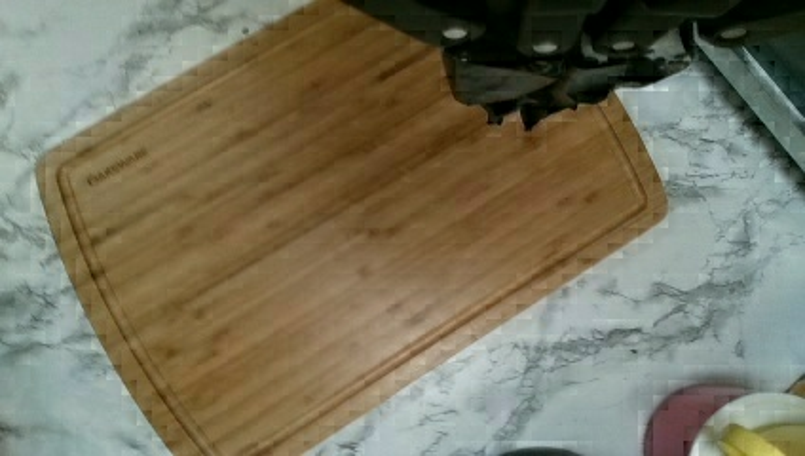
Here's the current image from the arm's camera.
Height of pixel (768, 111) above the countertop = 2 centimetres
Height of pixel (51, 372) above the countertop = 0 centimetres
